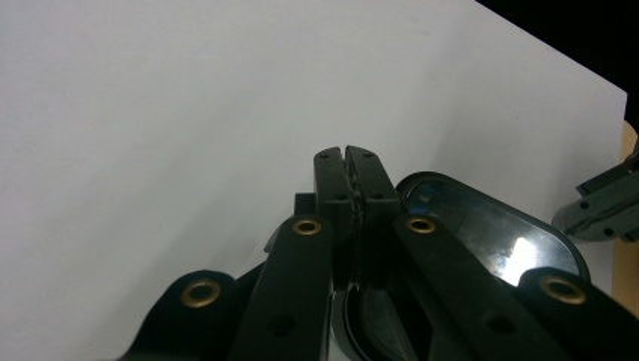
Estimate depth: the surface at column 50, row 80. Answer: 19.8 cm
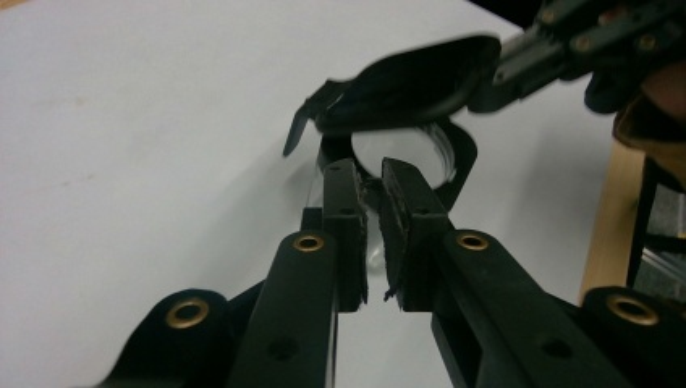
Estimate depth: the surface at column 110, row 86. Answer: 27.0 cm
